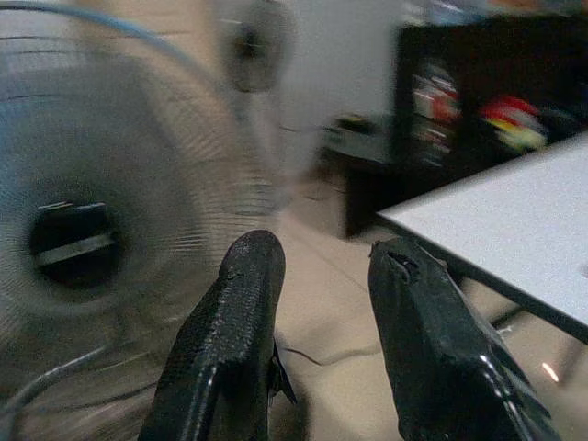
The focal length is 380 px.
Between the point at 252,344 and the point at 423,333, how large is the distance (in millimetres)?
28

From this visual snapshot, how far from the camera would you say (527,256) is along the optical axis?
0.342 meters

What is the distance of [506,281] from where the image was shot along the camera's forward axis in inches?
12.33

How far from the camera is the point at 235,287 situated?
0.069 m

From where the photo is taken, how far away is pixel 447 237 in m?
0.380

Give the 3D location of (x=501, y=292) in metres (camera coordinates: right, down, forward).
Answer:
(0.174, 0.062, 0.317)

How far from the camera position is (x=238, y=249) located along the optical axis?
93 millimetres

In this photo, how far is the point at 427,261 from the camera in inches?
3.09

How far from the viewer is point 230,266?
7.9 cm

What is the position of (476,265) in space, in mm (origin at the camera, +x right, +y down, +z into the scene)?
(161, 41, 335)

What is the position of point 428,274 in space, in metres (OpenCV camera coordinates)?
(0.026, 0.011, 0.073)

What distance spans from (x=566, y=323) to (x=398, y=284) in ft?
0.906

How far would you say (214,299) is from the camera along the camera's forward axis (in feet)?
0.220

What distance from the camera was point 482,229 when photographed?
389 millimetres

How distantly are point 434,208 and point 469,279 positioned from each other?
0.105 metres
